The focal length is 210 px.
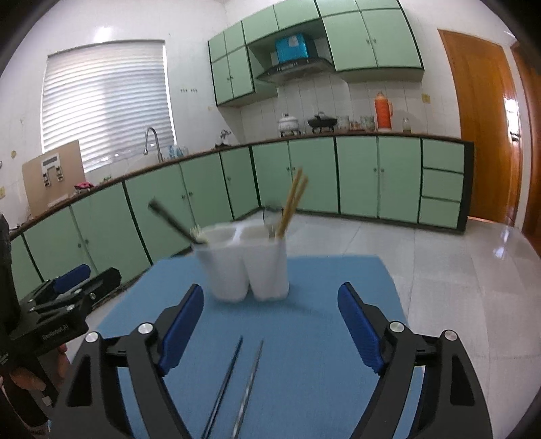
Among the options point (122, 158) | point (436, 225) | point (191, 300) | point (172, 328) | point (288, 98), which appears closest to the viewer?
point (172, 328)

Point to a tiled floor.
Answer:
(456, 287)

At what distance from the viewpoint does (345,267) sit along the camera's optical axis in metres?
0.401

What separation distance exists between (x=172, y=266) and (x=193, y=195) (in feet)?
4.056

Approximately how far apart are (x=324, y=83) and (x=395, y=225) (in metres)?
1.638

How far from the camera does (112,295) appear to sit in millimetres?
1124

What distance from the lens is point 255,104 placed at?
2378 millimetres

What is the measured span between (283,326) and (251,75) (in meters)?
2.330

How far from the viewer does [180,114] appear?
1854mm

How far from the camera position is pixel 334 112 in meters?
1.892

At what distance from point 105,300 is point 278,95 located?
272.3cm

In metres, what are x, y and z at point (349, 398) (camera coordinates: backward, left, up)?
(-0.163, -0.089, -0.191)

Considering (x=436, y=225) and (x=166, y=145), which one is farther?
(x=166, y=145)

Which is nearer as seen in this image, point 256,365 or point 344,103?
point 256,365

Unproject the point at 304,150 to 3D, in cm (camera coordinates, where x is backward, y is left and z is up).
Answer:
(-174.8, -29.9, 70.8)

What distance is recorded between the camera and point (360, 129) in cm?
151.3

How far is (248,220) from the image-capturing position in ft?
6.924

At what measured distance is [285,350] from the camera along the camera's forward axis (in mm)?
249
